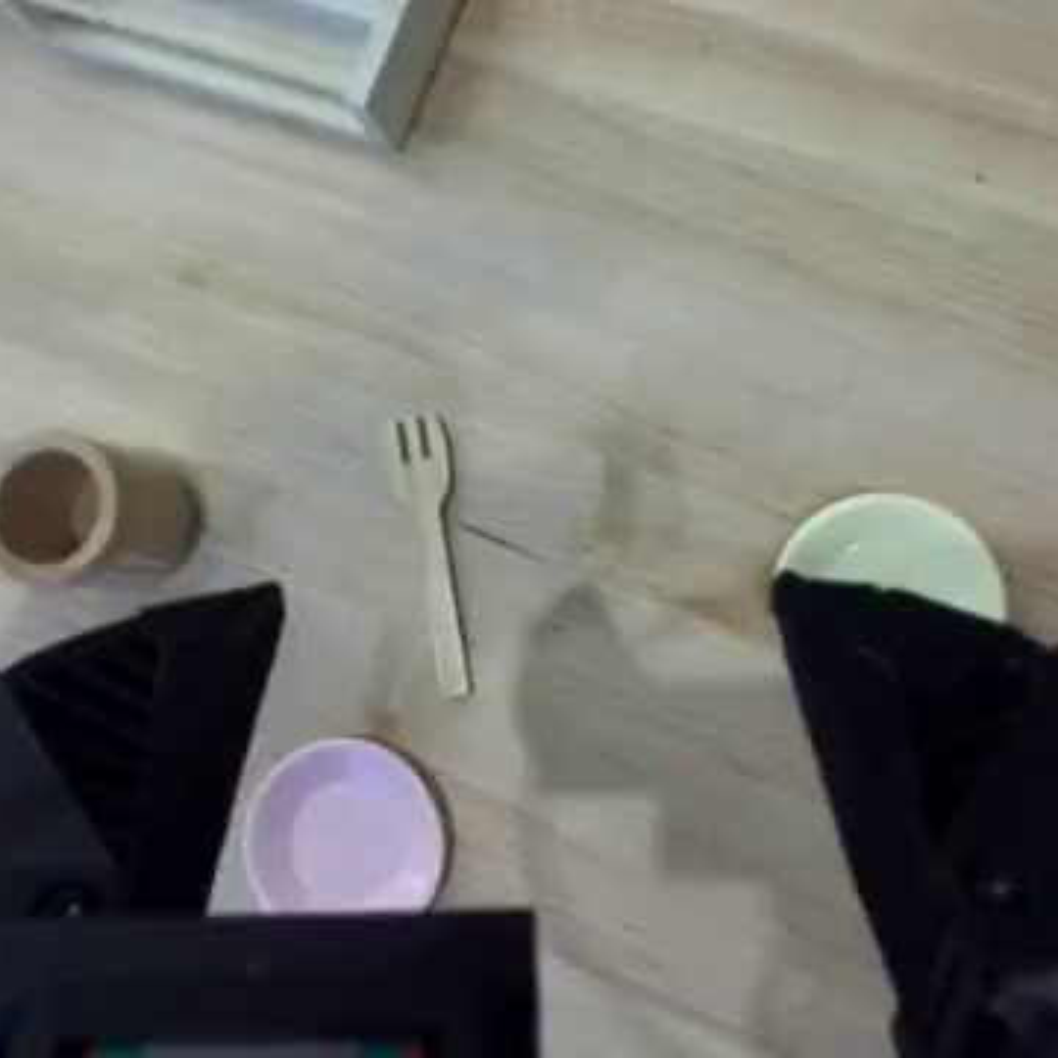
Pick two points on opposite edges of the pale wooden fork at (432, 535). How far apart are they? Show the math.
Real span ≈ 11.3 cm
Endpoints: (412, 414), (459, 695)
Span in pixels = √((459 − 412)² + (695 − 414)²) = 285 px
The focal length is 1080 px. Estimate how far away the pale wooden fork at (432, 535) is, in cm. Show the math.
Distance = focal length × real span / span in pixels = 1080 × 11.3 / 285 = 42.8 cm
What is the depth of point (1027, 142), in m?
0.400
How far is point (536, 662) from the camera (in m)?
0.411
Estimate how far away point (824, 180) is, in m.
0.413
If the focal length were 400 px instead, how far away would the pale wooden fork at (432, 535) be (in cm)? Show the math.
Distance = focal length × real span / span in pixels = 400 × 11.3 / 285 = 15.9 cm
